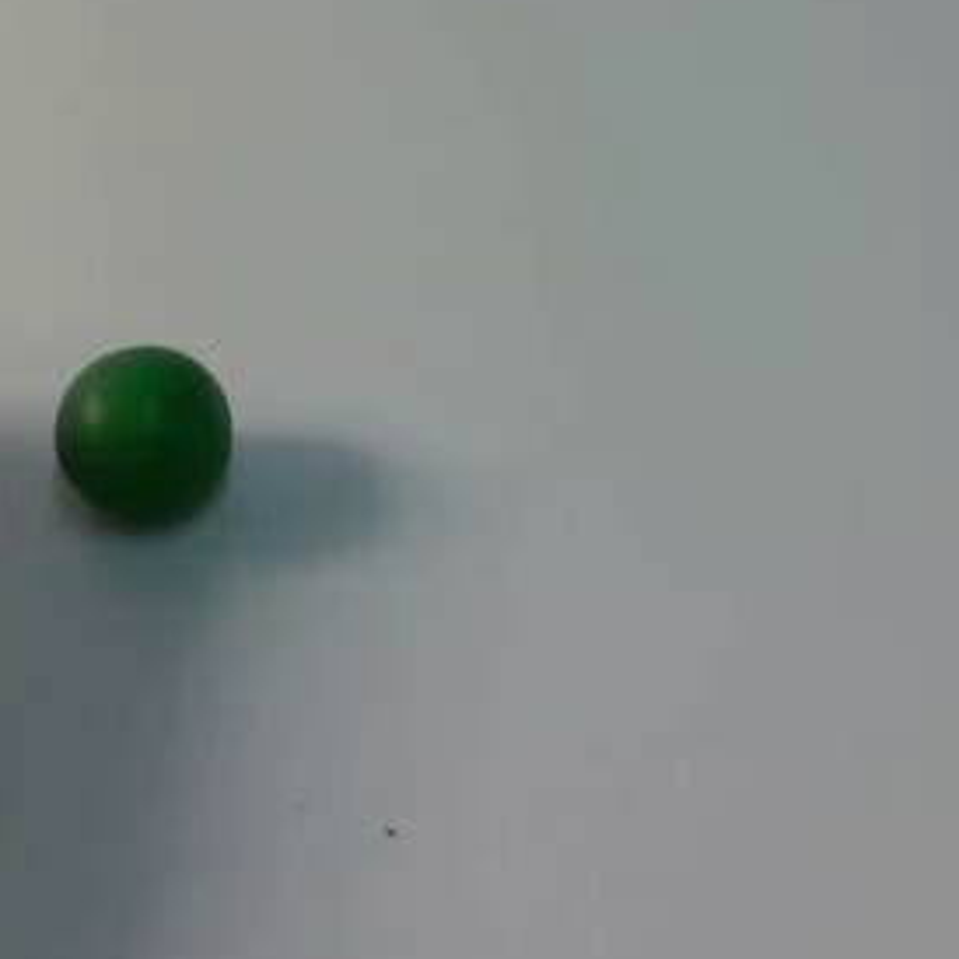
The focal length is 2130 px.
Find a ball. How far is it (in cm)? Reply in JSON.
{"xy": [145, 432], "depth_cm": 52.0}
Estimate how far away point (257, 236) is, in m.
0.622
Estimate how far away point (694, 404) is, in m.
0.558
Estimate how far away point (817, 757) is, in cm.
47.6
